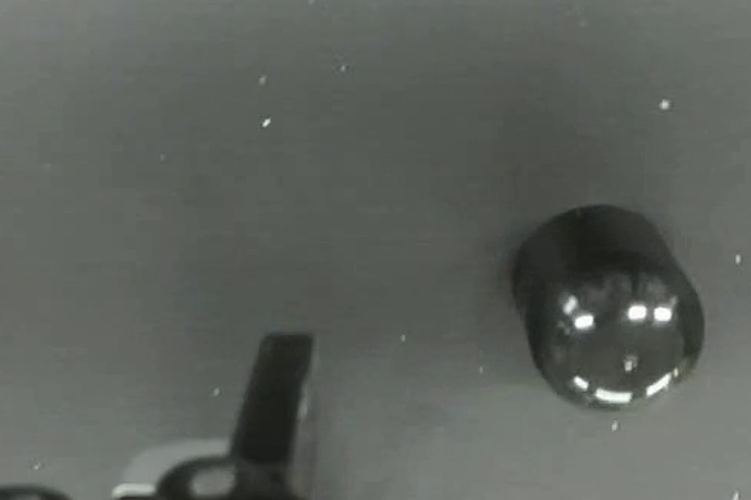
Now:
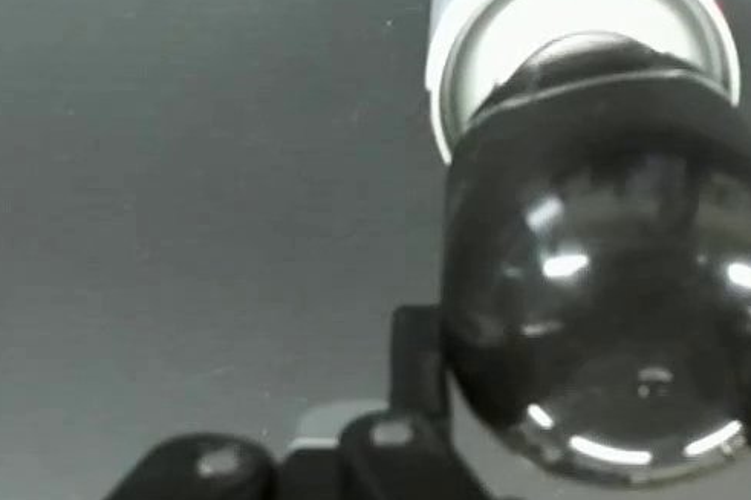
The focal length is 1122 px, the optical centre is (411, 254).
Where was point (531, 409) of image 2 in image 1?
moved
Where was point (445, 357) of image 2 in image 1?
on the gripper
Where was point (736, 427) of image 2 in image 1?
moved
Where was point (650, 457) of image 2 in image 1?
moved
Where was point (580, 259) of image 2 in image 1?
moved
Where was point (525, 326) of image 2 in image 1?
moved
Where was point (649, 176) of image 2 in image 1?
moved
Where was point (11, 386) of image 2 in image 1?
out of view
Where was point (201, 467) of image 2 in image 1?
on the gripper
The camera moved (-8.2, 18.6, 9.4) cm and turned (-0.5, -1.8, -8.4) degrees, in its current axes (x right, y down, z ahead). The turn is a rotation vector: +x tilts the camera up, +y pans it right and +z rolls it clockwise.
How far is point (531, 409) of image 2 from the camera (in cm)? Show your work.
Match in image 1: it moved, so can't triangulate
Depth ≈ 14.1 cm
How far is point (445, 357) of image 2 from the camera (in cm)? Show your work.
Match in image 1: it moves with the camera, so can't triangulate
Depth ≈ 14.8 cm
